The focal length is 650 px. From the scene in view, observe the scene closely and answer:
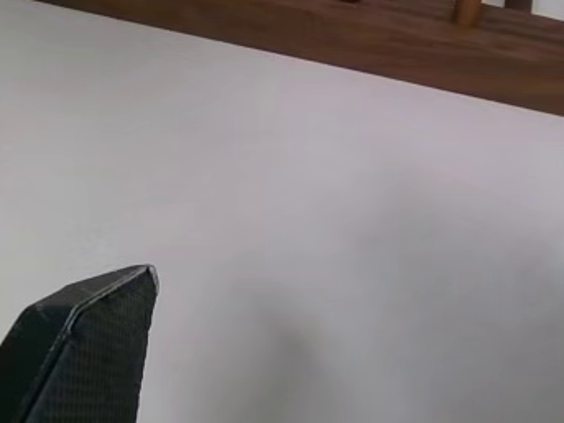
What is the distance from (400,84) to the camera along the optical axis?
21.1 centimetres

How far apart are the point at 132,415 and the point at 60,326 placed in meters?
0.025

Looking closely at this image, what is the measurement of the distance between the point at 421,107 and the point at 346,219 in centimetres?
5.3

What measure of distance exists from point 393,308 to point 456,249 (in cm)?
2.6

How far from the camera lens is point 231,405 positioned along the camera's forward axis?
0.141 m

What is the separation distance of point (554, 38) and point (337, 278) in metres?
0.099

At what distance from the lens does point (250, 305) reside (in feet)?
0.514

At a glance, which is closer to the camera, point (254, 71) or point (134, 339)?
point (134, 339)

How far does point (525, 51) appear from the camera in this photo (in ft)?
0.613

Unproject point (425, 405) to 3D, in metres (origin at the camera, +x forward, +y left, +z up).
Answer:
(0.140, -0.032, -0.043)

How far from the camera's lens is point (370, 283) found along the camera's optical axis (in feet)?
0.528

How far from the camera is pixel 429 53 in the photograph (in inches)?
7.74

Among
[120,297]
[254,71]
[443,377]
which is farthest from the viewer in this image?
[254,71]

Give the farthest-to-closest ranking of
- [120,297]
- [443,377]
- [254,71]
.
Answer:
[254,71] → [443,377] → [120,297]

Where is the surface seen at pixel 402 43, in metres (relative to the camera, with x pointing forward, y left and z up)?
(0.197, -0.037, 0.051)

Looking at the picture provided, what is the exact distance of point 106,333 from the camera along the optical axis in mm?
81

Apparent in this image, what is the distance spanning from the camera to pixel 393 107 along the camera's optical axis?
8.07 inches

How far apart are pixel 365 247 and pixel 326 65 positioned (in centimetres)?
7.6

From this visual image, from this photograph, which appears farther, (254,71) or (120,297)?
(254,71)

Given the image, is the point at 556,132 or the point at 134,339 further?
the point at 556,132

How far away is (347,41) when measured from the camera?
20.5cm

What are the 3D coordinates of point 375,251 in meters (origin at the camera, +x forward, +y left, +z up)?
(0.168, -0.025, -0.010)

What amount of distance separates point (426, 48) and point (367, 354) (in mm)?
98
